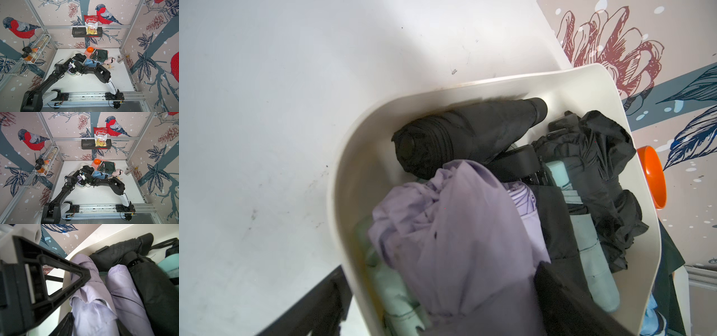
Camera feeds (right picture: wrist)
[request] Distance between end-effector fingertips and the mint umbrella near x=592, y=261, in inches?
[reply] ~7.5 in
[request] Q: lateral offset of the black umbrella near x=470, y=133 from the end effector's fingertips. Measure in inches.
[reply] right: 0.7 in
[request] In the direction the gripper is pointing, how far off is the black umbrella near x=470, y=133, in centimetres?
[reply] ~6.0 cm
